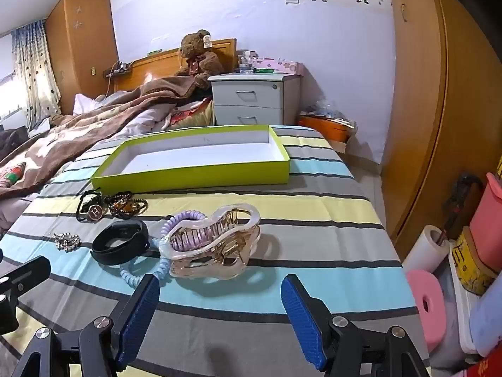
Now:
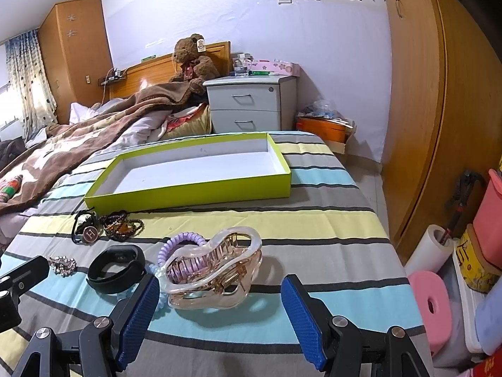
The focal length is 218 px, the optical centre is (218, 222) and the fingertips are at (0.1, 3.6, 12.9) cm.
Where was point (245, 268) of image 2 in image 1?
[244, 240]
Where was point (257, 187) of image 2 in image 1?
[256, 172]
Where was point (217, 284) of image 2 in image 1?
[217, 252]
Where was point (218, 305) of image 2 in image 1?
[218, 275]
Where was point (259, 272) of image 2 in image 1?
[257, 248]
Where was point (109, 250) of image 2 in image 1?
[114, 225]
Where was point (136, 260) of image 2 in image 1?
[140, 232]
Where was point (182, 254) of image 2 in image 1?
[185, 225]
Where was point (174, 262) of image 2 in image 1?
[177, 232]
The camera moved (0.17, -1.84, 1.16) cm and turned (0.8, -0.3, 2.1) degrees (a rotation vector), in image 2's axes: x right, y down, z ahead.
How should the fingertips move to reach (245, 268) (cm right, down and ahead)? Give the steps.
Match in image 1: (244, 240)
Lens distortion: small
Corrected for the turn = (244, 240) rotated by (-0.8, 0.3, -2.1) degrees = (246, 242)
Disparity in y = 242 - 268 = -26 px
Pixels from centre = 242 - 222 = 20 px
Depth = (focal length * move down - pixels from centre * move ahead) / disparity = (218 * (-1.84) - 20 * 1.16) / (-26) = (-401.12 - 23.2) / (-26) = -424.32 / (-26) = 16.3 cm
Right of the camera = (x - centre x) * depth / focal length = (245 - 218) * 16.3 / 218 = 2.0 cm
Down from the camera = (y - centre y) * depth / focal length = (268 - 222) * 16.3 / 218 = 3.4 cm
From the fingertips = (right, down, depth) - fingertips = (2.0, 3.4, 16.3) - (0.1, 3.6, 12.9) = (1.9, -0.2, 3.4) cm
If I closed now, would that point be between the fingertips? no
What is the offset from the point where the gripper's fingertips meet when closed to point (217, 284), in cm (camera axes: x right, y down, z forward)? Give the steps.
Match in image 1: (217, 252)
Lens distortion: small
Corrected for the turn = (217, 252) rotated by (-0.8, 0.3, -2.1) degrees = (219, 255)
Disparity in y = 255 - 284 = -29 px
Pixels from centre = 255 - 222 = 33 px
Depth = (focal length * move down - pixels from centre * move ahead) / disparity = (218 * (-1.84) - 33 * 1.16) / (-29) = (-401.12 - 38.28) / (-29) = -439.4 / (-29) = 15.2 cm
Right of the camera = (x - centre x) * depth / focal length = (217 - 218) * 15.2 / 218 = -0.1 cm
Down from the camera = (y - centre y) * depth / focal length = (284 - 222) * 15.2 / 218 = 4.3 cm
From the fingertips = (right, down, depth) - fingertips = (-0.1, 4.3, 15.2) - (0.1, 3.6, 12.9) = (-0.2, 0.7, 2.3) cm
If I closed now, would that point be between the fingertips? no
